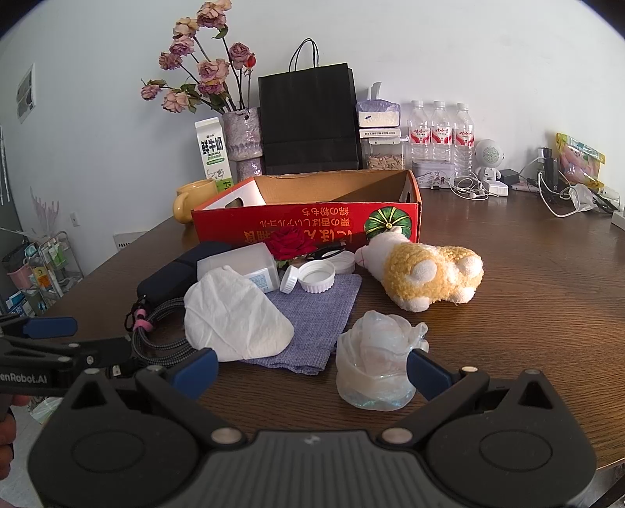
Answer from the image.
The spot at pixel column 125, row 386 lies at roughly 74 mm from the camera.
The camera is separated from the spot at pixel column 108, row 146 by 955 mm.
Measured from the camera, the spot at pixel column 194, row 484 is 39 mm away.
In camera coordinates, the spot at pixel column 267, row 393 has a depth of 205 mm.
